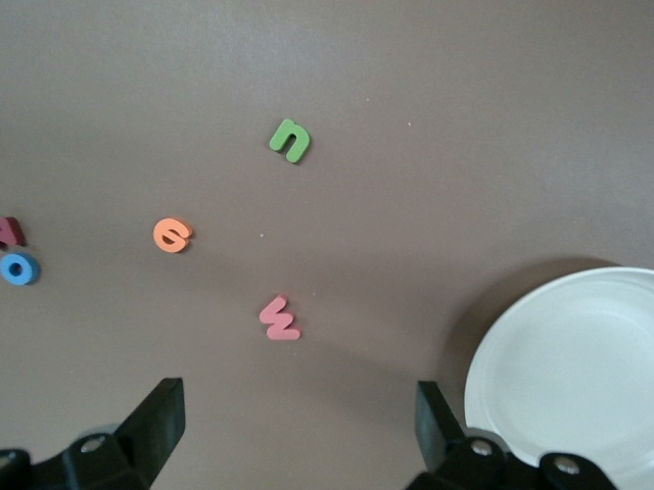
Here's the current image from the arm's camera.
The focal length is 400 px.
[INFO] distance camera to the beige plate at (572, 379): 30.4 cm.
